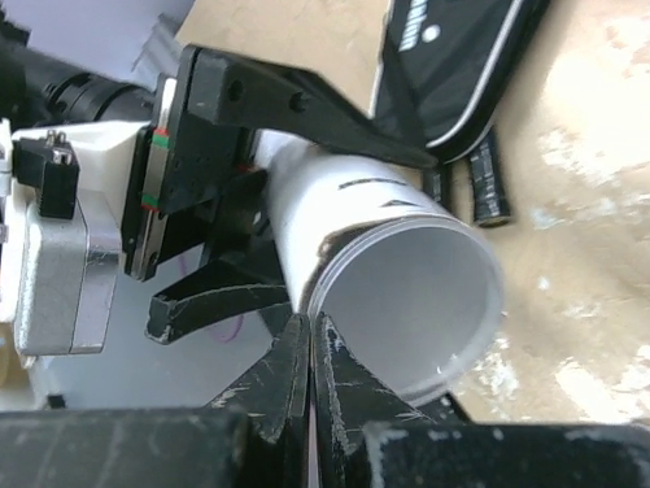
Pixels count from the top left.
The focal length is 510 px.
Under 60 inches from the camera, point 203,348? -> yes
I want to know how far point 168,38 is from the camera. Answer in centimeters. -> 71.3 centimeters
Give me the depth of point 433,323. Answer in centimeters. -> 17.8 centimeters
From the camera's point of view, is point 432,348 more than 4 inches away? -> yes
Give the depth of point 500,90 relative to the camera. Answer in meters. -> 0.367 meters
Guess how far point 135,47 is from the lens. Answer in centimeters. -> 74.0 centimeters
